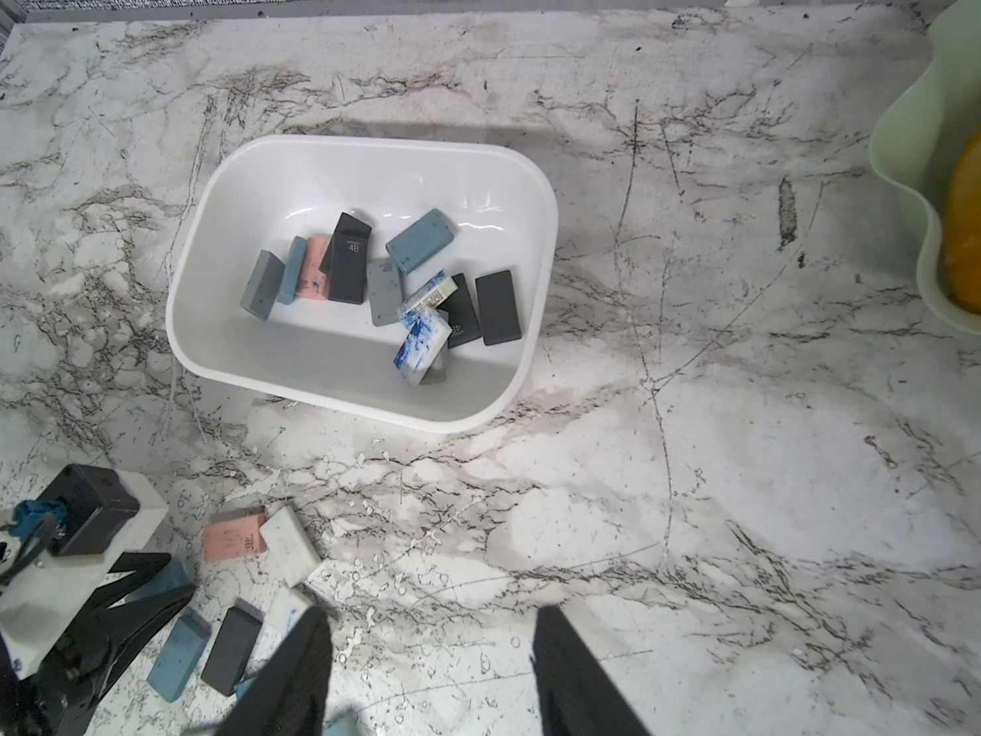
[request] Coming at the pink eraser at pixel column 232, row 538 from the side opposite the black eraser at pixel column 496, row 295: is that the right or left in the camera image?
a) right
b) left
[reply] b)
[request] Would moving the gripper rightward in the image take it from the pink eraser at pixel column 232, row 538 toward the black eraser at pixel column 496, row 295?
a) yes
b) no
[reply] a)
